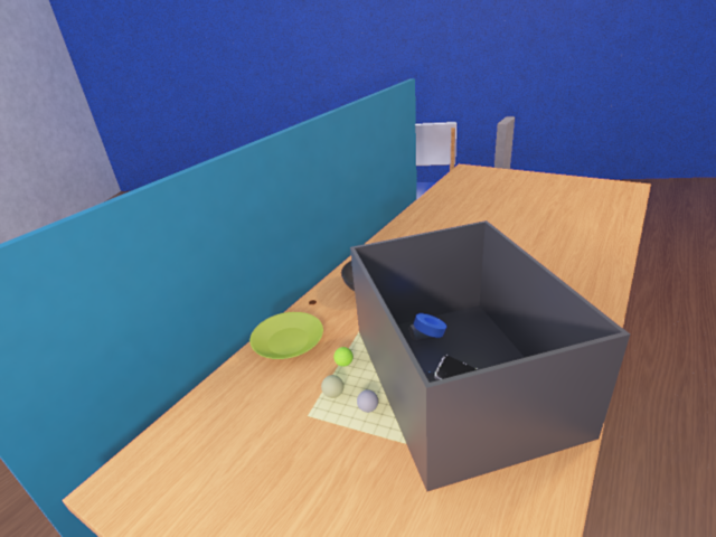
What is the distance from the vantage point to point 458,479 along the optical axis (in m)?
0.683

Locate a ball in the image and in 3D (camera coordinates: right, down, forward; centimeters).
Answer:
(332, 386), at (-4.7, 21.8, 82.9)

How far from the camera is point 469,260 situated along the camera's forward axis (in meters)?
0.984

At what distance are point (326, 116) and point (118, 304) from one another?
83.0 cm

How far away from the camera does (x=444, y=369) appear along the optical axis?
2.697ft

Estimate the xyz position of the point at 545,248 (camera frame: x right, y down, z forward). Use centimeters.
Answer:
(52.7, -5.5, 126.3)

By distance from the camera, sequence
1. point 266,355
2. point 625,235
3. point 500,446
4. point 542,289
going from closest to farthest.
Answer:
1. point 500,446
2. point 542,289
3. point 266,355
4. point 625,235

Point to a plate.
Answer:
(286, 335)

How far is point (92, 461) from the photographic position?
977 mm

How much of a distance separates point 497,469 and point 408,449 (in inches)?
5.52

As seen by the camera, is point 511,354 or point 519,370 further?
point 511,354

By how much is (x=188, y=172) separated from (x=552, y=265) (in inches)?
36.98

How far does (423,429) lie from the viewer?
2.036ft

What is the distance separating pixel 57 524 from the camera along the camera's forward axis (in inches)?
37.01

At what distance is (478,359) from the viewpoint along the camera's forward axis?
0.905 m

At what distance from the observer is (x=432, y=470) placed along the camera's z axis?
654 mm

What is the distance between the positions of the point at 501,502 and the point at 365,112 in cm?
131.5

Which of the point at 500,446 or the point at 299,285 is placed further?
the point at 299,285

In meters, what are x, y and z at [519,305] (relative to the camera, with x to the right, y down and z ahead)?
(0.316, 0.073, 0.878)
